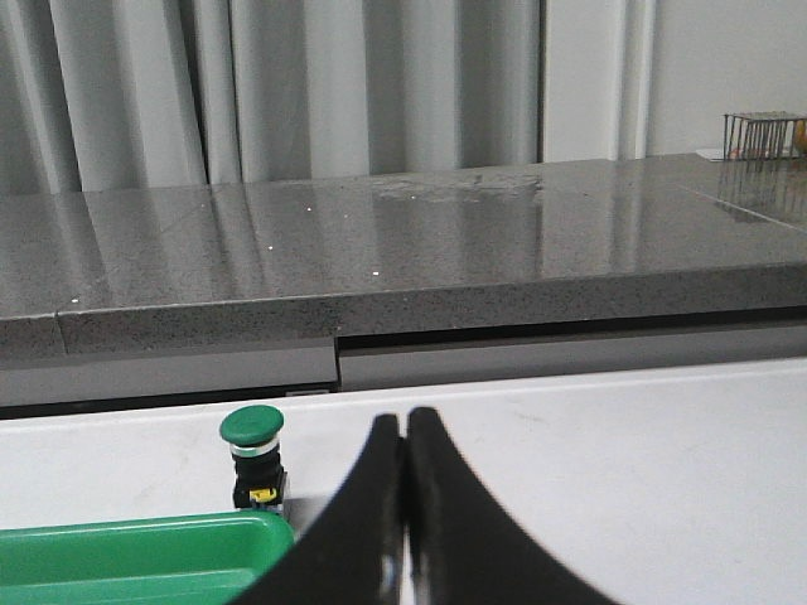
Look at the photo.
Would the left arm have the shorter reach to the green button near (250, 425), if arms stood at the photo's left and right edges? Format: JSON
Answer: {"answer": "yes"}
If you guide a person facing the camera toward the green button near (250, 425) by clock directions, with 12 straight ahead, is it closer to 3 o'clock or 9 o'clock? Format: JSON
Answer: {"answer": "3 o'clock"}
